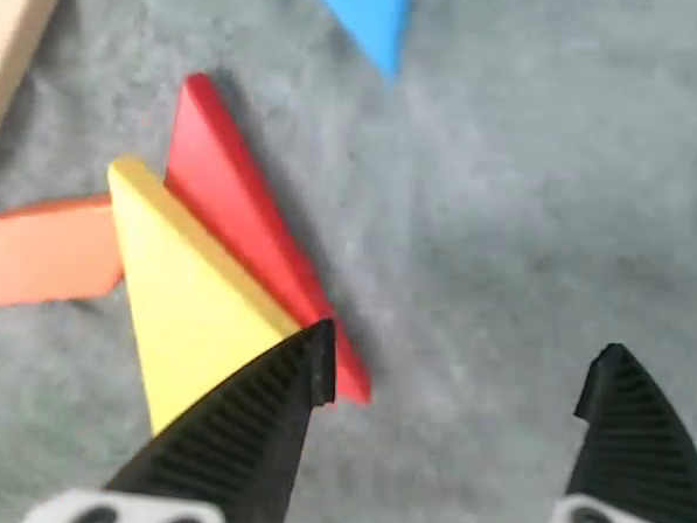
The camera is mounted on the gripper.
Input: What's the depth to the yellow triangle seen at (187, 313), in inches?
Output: 5.5 in.
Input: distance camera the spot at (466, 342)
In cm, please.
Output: 15.0 cm.
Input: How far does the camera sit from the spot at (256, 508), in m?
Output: 0.083 m.
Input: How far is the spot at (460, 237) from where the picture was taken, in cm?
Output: 13.2 cm.
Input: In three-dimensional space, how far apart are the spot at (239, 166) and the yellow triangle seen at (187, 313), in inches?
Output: 1.7 in.
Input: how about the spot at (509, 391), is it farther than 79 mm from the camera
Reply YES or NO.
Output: YES.
